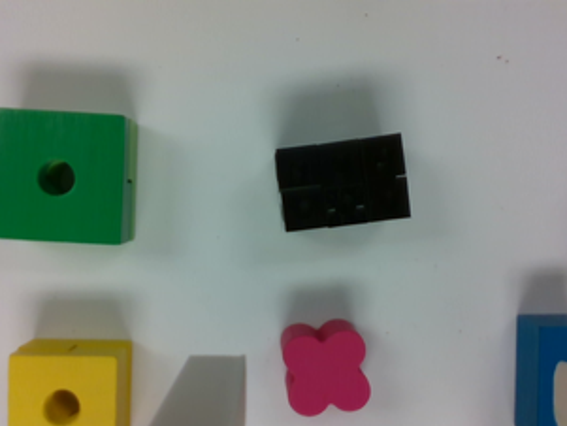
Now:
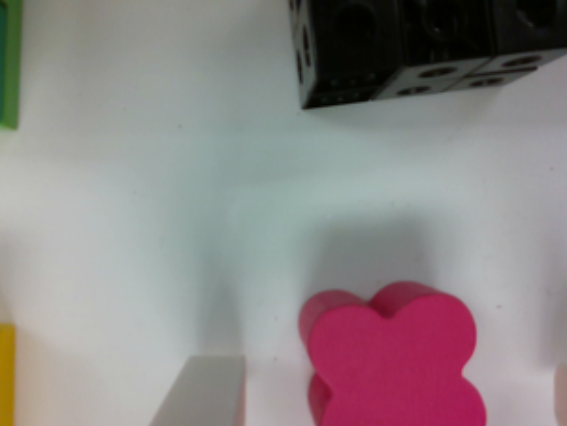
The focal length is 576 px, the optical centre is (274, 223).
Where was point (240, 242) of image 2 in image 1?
[249, 298]
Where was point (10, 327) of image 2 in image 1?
[129, 341]
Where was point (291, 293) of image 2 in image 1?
[276, 325]
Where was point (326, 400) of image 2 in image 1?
[292, 382]
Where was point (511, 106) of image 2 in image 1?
[394, 226]
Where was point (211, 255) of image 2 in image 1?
[234, 305]
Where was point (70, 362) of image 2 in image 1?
[160, 361]
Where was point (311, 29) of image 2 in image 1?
[283, 209]
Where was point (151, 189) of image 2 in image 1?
[203, 270]
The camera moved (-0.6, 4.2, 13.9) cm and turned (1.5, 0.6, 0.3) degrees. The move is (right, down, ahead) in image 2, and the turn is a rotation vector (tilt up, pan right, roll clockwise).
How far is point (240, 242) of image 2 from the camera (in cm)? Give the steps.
Same point in image 1: (249, 298)
Lens distortion: small
With the camera's turn undone = (249, 298) rotated by (-1.5, -0.6, -0.3) degrees = (243, 314)
Shift in y = 314 - 242 = 72 px
Pixels from centre = 314 - 223 = 91 px
Depth = (focal length * move down - pixels from centre * move ahead) / shift = (576 * 4.2 - 91 * 13.9) / 72 = (2419.2 - 1264.9) / 72 = 1154.3 / 72 = 16.0 cm
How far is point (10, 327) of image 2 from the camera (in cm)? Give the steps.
Same point in image 1: (129, 341)
Lens distortion: small
With the camera's turn undone = (129, 341) rotated by (-1.5, -0.6, -0.3) degrees = (122, 358)
Shift in x = 122 - 10 = 112 px
Pixels from centre = 122 - 274 = -152 px
Depth = (focal length * move right - pixels from centre * move ahead) / shift = (576 * (-0.6) - (-152) * 13.9) / 112 = (-345.6 - (-2112.8)) / 112 = 1767.2 / 112 = 15.8 cm
